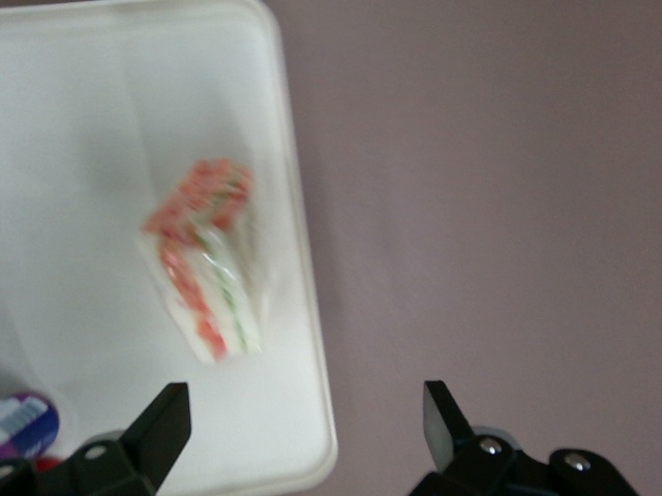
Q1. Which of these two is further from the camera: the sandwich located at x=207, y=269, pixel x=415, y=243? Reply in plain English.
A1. Comparing pixel x=415, y=243 and the sandwich located at x=207, y=269, the more distant object is pixel x=415, y=243.

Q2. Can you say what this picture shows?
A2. It shows a robot gripper's black fingers above a white tray containing what looks like a wrapped sandwich, on a mauve-grey surface.

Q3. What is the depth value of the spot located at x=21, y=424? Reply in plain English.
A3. The spot located at x=21, y=424 is at a depth of 10.8 inches.

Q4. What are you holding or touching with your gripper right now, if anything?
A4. My gripper is open and doesn't appear to be holding anything.

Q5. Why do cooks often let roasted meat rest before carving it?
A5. Resting helps the meat keep more of its juices when it is cut.

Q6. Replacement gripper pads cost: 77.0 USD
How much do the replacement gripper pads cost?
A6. The replacement gripper pads cost 77.0 USD.

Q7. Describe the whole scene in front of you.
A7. A white tray with rounded corners sits on a plain mauve-grey surface, with a clear-wrapped item in white, red and green lying in it. Part of a purple and blue object with a white label shows at the lower left. Two black gripper fingers reach in from the bottom edge, and the view is a little blurry.

